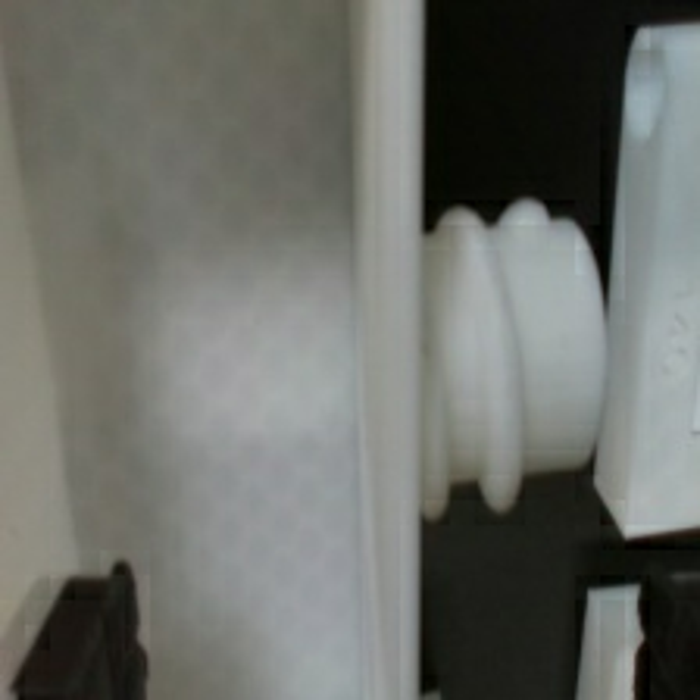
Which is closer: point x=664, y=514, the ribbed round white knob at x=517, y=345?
the ribbed round white knob at x=517, y=345
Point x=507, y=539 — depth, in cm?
11.4 centimetres
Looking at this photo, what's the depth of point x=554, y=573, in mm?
117 millimetres
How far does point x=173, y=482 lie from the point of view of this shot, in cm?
10.3 centimetres
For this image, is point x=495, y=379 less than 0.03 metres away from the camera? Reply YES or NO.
NO
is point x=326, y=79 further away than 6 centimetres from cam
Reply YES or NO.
YES
